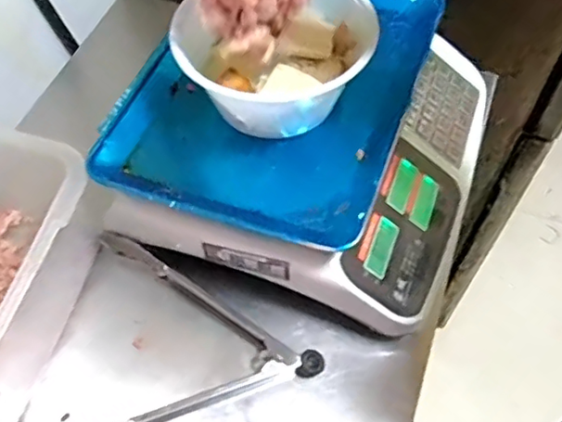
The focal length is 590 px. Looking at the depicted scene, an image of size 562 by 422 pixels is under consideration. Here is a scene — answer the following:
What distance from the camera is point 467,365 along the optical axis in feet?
5.140

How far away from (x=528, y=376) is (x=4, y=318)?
4.838 feet

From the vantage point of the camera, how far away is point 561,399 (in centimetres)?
153.6

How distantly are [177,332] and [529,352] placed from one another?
4.463ft

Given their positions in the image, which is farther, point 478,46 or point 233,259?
point 478,46

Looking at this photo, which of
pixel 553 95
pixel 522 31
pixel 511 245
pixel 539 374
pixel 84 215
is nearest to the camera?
pixel 84 215

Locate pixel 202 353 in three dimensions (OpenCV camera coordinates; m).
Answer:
(-0.071, 0.129, 0.519)

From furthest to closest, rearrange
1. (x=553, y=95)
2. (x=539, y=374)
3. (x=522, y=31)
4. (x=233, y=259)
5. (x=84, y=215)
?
(x=539, y=374) > (x=553, y=95) > (x=522, y=31) > (x=84, y=215) > (x=233, y=259)

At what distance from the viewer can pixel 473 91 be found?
0.648 metres

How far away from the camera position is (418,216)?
1.783 feet

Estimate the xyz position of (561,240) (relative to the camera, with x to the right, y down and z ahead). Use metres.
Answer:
(0.850, 0.092, 1.810)

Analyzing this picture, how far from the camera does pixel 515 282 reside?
1.721 meters

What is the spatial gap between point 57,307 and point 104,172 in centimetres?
15.0

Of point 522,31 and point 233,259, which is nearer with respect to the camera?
point 233,259

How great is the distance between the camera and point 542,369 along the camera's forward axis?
158.4 cm

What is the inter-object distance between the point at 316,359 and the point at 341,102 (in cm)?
23.7

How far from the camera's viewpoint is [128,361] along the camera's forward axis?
0.517 m

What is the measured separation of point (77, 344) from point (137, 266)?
0.093 m

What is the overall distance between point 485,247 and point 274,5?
0.880m

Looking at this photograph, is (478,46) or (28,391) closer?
(28,391)

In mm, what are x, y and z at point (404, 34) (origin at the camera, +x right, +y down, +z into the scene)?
(126, -179, 611)

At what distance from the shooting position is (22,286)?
1.480 ft

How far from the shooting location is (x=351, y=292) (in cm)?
48.2
